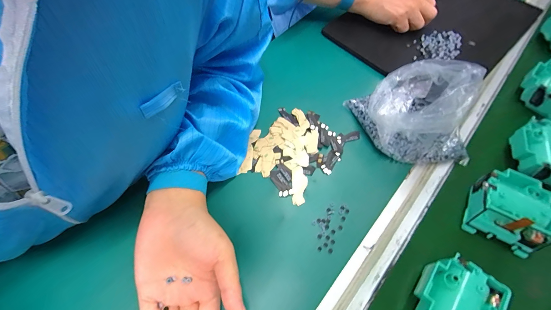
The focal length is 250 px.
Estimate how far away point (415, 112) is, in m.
0.257
